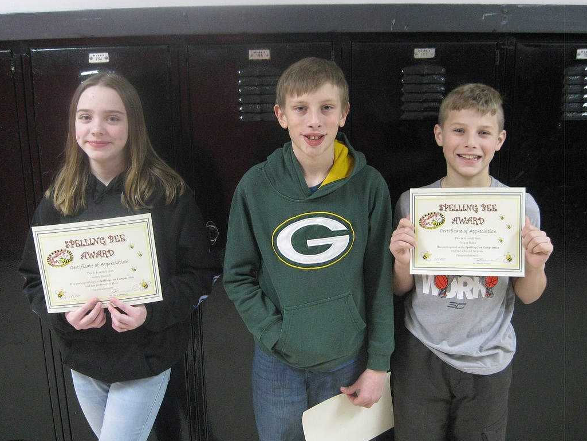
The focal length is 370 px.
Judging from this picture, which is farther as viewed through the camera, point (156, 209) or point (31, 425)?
point (31, 425)

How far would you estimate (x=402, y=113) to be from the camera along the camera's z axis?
163 cm

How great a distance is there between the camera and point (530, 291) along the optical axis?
1.34m

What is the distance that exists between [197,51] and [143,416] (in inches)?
57.4

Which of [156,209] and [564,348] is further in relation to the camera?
[564,348]

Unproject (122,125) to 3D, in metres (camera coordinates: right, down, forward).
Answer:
(-0.64, -0.35, 1.38)

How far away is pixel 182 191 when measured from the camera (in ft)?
4.69

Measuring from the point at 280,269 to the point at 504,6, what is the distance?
1.41 m

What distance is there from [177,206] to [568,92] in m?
1.71

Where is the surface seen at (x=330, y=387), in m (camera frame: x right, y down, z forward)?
(0.14, 0.61, 1.38)

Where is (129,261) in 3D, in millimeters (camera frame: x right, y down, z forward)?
(-581, 145, 1311)

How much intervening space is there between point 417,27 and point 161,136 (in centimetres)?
117

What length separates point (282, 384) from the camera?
4.49 feet

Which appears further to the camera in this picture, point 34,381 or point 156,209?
point 34,381

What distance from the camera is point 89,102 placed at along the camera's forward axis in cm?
135

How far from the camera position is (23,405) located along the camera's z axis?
1795 mm

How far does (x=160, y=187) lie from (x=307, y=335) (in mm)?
763

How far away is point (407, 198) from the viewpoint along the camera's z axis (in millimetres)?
1442

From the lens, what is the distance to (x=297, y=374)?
137 cm

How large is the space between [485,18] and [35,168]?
6.67 feet

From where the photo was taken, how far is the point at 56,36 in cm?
153
